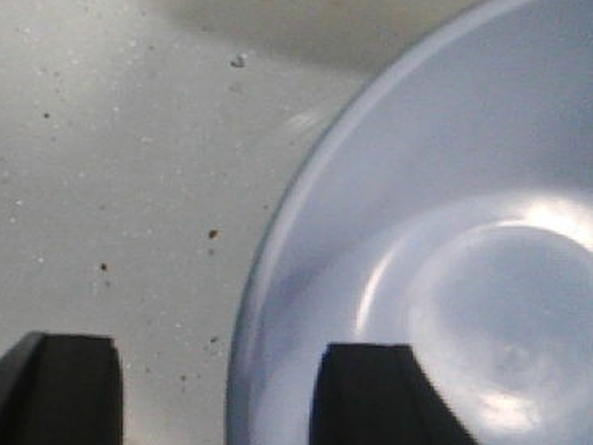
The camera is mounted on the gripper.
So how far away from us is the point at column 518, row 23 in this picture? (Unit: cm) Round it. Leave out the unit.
12
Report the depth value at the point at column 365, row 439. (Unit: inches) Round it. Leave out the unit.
4
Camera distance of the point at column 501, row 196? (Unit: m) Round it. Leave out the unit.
0.17
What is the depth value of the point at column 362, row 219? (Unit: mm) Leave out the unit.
157
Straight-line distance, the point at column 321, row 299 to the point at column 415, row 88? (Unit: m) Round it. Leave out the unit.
0.05
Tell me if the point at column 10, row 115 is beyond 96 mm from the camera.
Yes.
